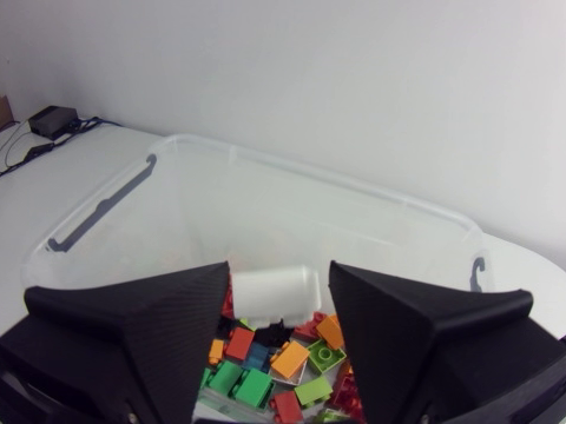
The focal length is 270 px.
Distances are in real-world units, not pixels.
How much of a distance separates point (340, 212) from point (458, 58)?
12.24 inches

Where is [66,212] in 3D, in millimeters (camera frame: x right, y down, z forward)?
(-397, 7, 375)

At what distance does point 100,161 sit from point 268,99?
1.301 ft

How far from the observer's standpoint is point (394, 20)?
0.282 m

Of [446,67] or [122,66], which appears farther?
[122,66]

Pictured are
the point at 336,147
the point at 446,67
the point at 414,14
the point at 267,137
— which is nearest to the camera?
the point at 414,14

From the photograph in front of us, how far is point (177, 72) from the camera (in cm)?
46.6

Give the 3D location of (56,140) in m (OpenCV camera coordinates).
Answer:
(-0.671, -0.200, 0.559)

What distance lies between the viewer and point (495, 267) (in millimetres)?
349

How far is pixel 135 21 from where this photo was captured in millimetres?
410

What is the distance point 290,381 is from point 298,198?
17.1 centimetres

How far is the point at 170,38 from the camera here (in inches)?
16.44

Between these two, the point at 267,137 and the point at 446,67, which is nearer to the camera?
the point at 446,67

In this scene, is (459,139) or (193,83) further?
(193,83)

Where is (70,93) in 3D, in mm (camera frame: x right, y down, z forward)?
(-740, -398, 641)

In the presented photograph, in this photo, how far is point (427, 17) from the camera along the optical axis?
0.258 m

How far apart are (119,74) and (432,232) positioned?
2.363 feet

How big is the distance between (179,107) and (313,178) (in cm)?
45.4

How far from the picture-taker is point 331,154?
467 mm

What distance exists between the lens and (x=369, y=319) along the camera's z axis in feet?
0.253

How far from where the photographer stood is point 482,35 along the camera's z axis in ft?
0.775

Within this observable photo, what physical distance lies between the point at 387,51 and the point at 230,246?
13.43 inches

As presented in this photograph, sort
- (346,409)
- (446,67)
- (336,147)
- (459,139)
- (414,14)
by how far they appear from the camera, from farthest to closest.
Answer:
(336,147) → (459,139) → (446,67) → (414,14) → (346,409)
